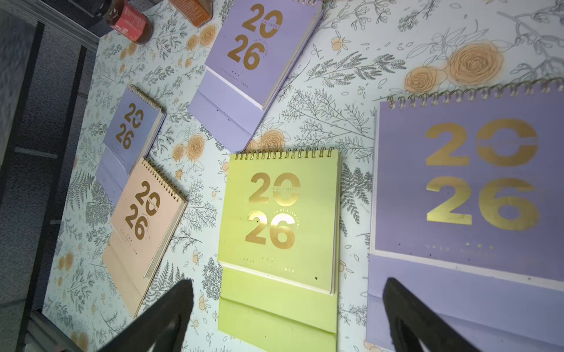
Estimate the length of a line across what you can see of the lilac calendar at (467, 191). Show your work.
Real size ≈ 13.9 cm
Edges: (467, 93), (467, 264)
Size in the image = 264 - 93 = 171 px
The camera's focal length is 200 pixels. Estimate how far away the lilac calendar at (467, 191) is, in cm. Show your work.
Distance from the camera = focal length · real size / size in the image = 200 · 13.9 / 171 = 16.3 cm
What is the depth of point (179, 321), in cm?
8.6
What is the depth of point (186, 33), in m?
0.388
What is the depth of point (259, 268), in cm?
23.1
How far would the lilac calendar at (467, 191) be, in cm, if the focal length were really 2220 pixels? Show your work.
Distance from the camera = focal length · real size / size in the image = 2220 · 13.9 / 171 = 180.5 cm
